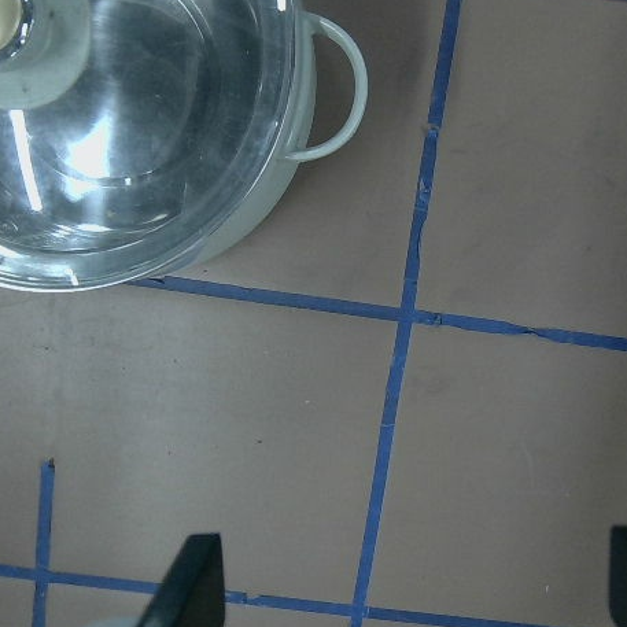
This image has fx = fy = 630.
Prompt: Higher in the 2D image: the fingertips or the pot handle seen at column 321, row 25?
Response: The pot handle seen at column 321, row 25.

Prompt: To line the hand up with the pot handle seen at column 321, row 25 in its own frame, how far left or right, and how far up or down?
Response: Left 3.4 centimeters, then up 18.6 centimeters.

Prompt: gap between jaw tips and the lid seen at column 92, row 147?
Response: 30.5 centimeters.

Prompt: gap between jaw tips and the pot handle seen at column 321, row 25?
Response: 25.4 centimeters.

